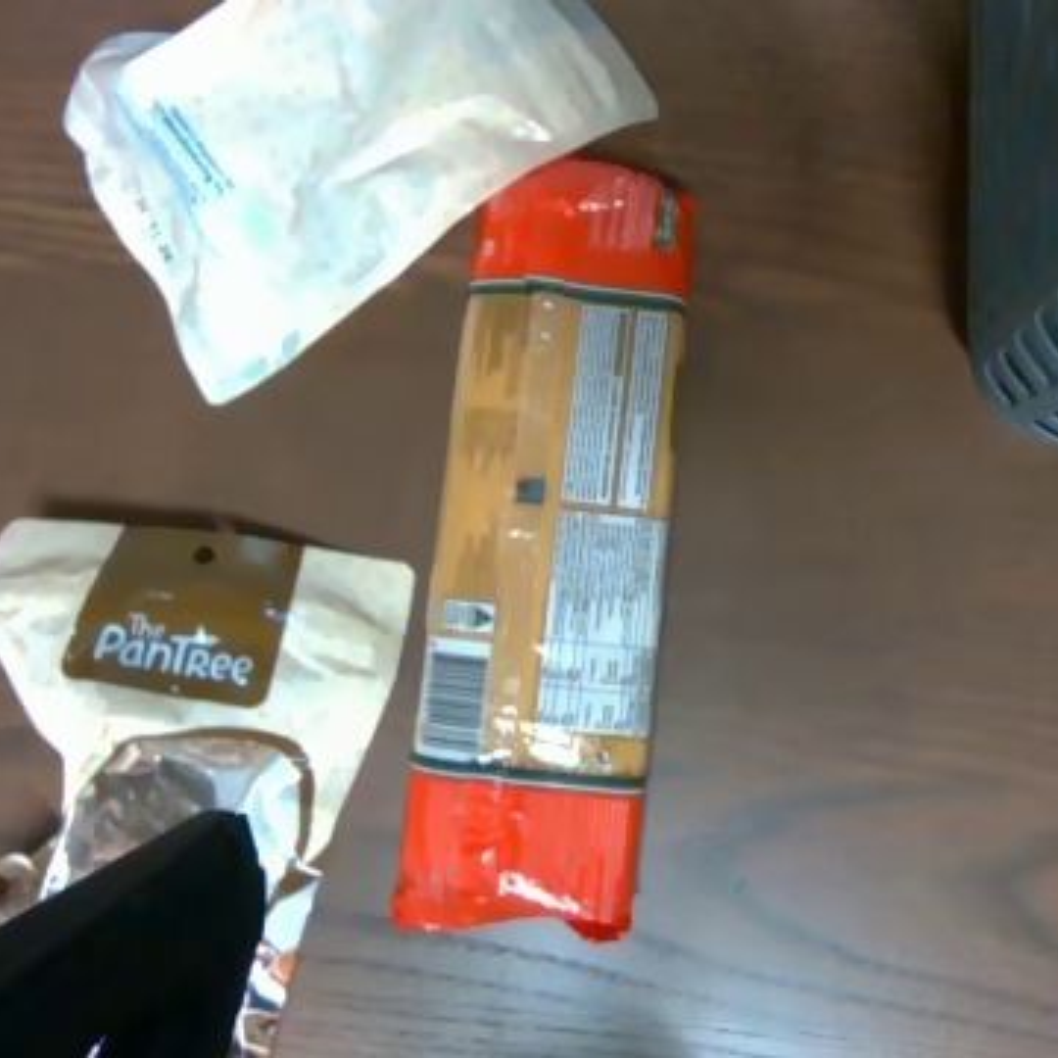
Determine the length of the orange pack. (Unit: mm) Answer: around 279mm
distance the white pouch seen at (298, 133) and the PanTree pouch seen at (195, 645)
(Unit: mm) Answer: around 194mm
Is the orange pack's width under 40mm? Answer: no
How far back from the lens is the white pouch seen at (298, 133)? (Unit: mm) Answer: around 357mm
